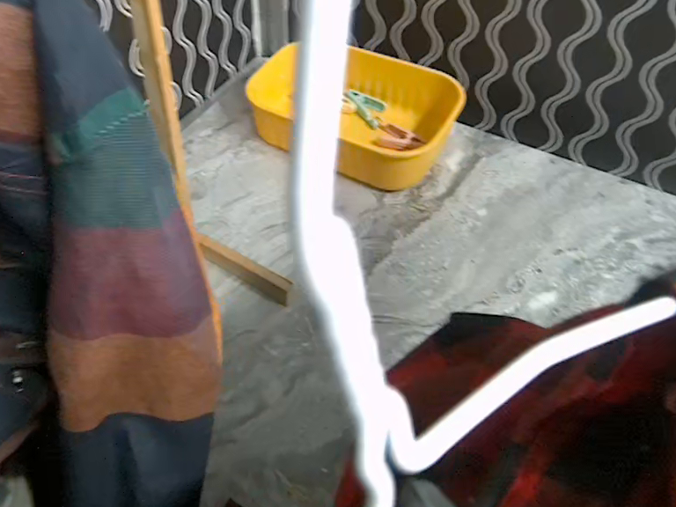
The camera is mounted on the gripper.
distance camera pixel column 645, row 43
Roughly 67.1 cm from the viewpoint.
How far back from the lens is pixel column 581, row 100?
About 74.8 cm from the camera.
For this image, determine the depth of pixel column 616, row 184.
Maybe 72.7 cm.
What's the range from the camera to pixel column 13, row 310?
It's roughly 29.2 cm from the lens.
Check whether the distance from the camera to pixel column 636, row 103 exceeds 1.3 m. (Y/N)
N
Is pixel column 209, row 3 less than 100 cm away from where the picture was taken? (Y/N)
Y
